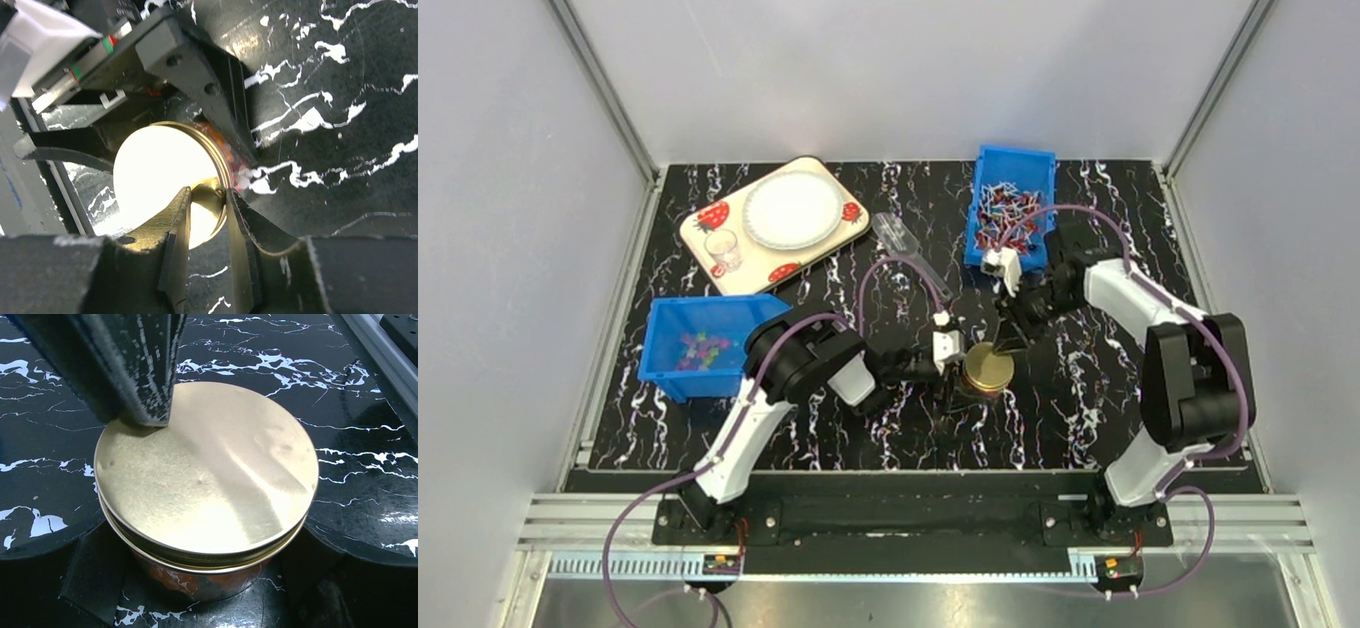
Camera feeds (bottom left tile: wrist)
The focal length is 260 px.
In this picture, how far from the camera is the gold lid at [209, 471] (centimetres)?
8.9 centimetres
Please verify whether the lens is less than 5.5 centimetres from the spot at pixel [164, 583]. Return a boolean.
false
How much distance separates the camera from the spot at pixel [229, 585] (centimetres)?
10.2 centimetres
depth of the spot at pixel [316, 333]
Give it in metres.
0.296 metres
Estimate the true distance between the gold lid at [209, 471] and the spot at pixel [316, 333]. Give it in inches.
11.5 inches
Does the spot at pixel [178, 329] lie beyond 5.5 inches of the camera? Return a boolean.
false
